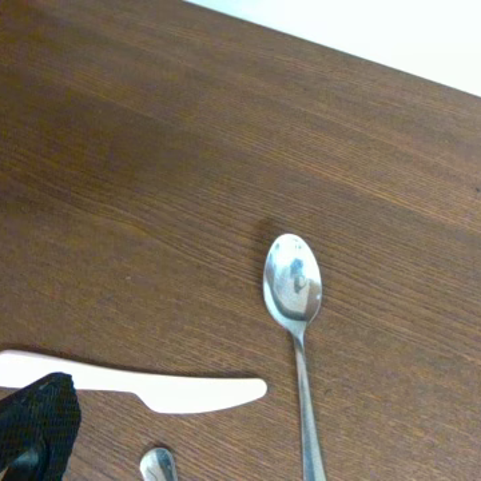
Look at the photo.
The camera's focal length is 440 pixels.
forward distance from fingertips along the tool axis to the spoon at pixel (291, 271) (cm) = 19
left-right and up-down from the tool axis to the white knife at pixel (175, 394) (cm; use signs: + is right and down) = (-7, 14)
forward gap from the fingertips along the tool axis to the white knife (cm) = 13
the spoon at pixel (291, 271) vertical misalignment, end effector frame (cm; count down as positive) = 8
